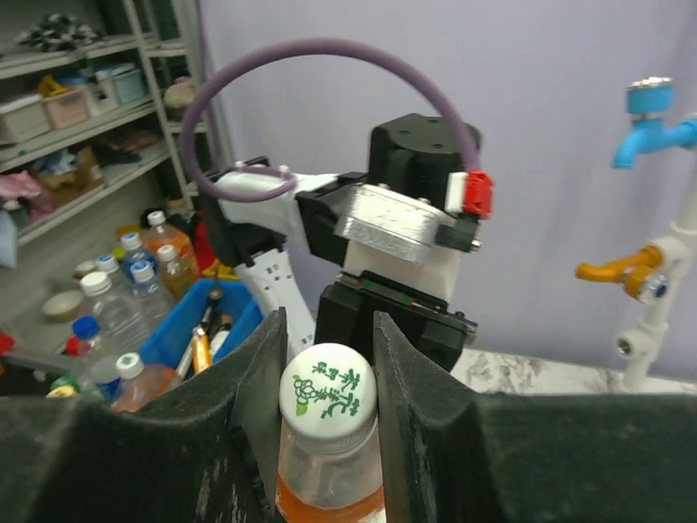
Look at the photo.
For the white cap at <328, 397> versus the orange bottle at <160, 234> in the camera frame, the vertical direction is down.
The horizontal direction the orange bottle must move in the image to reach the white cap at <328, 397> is right.
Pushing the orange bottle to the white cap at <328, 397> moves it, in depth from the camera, closer
